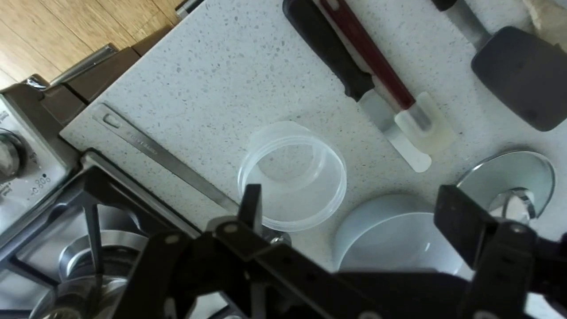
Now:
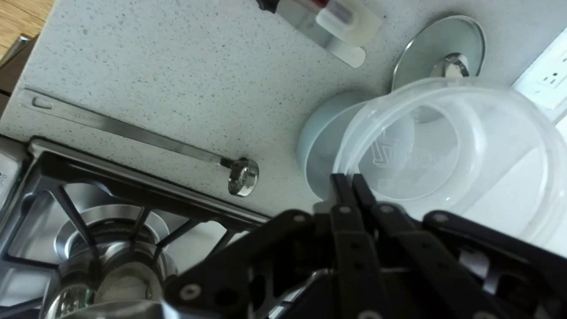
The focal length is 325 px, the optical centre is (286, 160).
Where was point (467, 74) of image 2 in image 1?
[533, 212]
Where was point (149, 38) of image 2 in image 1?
[233, 92]
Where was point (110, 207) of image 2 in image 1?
[129, 235]
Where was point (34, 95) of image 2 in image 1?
[109, 111]
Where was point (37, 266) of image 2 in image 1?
[38, 277]
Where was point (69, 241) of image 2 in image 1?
[76, 256]
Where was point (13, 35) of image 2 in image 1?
[99, 39]
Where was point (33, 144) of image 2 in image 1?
[87, 156]
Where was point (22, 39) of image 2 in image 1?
[108, 47]
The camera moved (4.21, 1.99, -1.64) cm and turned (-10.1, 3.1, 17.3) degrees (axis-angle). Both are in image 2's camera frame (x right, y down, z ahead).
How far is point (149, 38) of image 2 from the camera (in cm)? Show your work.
Same point in image 1: (233, 92)
Lens distortion: small
Without the rotation = (233, 92) rotated by (10.1, -3.1, -17.3) degrees = (184, 52)
Disparity in x = 184 - 149 = 35 px
Pixels from centre = 184 - 286 = -102 px
Depth = (focal length × move right - pixels from centre × move ahead) / disparity = (325 × 4.21 - (-102) × (-1.64)) / 35 = (1368.25 - 167.28) / 35 = 1200.97 / 35 = 34.3 cm
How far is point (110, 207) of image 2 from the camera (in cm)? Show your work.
Same point in image 1: (129, 235)
Lens distortion: small
Without the rotation = (129, 235) rotated by (10.1, -3.1, -17.3) degrees = (134, 223)
Disparity in x = 134 - 110 = 24 px
Pixels from centre = 134 - 286 = -152 px
Depth = (focal length × move right - pixels from centre × move ahead) / disparity = (325 × 4.21 - (-152) × (-1.64)) / 24 = (1368.25 - 249.28) / 24 = 1118.97 / 24 = 46.6 cm
